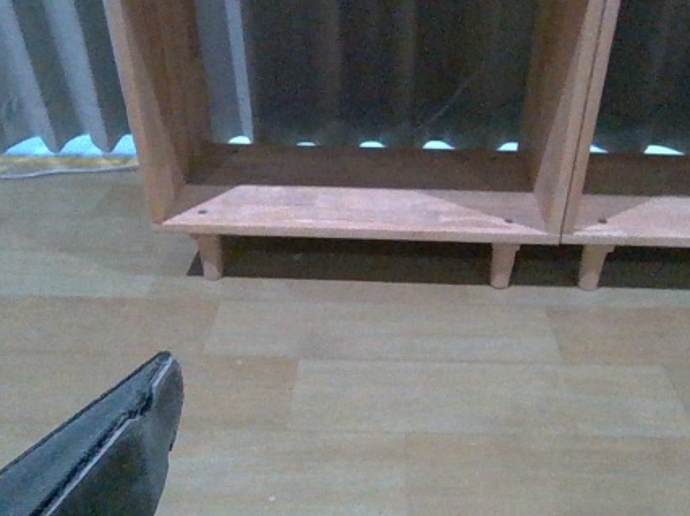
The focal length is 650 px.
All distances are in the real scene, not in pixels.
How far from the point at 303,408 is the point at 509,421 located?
9.79 inches

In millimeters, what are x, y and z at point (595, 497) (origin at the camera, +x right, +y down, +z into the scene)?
(268, 256, 679)

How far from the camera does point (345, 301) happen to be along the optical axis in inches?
37.65

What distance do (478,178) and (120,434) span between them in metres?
1.028

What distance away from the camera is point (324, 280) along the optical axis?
0.998 m

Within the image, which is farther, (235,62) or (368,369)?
(235,62)

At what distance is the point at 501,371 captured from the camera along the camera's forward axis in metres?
0.837

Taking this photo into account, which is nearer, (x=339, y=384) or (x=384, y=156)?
(x=339, y=384)

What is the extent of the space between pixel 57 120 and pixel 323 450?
90.4 centimetres

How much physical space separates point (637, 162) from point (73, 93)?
1.050 meters

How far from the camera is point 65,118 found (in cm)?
129.6

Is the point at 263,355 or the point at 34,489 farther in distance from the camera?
the point at 263,355

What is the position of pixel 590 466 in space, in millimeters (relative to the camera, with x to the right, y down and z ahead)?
(275, 234, 712)

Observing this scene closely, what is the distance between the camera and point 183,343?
0.892 metres

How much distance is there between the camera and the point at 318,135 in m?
1.202

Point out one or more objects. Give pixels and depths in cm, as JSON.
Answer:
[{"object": "wood floor", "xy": [413, 497], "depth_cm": 68.6}]

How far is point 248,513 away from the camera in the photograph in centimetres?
67.5

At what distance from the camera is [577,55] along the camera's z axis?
2.584 feet
